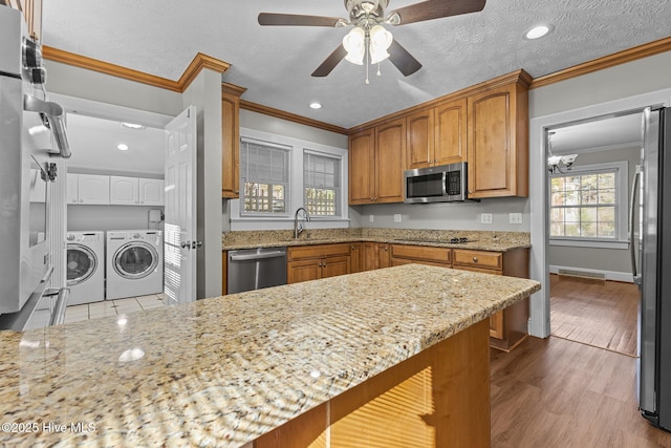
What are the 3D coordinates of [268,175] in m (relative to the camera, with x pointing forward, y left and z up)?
(3.99, 0.85, 0.62)

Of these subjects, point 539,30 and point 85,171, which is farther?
point 85,171

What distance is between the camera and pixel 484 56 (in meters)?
2.60

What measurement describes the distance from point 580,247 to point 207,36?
6.84m

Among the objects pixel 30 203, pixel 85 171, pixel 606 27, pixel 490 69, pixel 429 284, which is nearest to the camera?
pixel 30 203

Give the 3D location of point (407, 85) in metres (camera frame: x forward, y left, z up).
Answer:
(3.17, -0.73, 1.40)

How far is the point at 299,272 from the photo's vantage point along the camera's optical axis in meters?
3.46

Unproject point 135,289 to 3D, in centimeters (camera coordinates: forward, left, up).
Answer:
(511, 326, -106)

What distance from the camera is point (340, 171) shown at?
4.70 m

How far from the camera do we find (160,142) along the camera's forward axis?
5254 mm

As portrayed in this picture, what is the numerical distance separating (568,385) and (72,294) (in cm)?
594

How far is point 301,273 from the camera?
3.48m

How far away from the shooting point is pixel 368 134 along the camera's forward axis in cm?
441

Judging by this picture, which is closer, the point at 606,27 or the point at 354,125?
the point at 606,27

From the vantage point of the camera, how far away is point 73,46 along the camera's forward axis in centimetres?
243

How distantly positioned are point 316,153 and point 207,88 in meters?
1.95

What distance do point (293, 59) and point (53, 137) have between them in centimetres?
193

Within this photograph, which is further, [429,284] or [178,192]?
[178,192]

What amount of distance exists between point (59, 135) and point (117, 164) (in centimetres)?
549

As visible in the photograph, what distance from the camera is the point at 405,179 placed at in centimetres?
389

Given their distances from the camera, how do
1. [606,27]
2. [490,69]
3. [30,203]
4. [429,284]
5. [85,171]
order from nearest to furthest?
[30,203] < [429,284] < [606,27] < [490,69] < [85,171]

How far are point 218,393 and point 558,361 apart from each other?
9.91 ft

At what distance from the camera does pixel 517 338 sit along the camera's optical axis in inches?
114
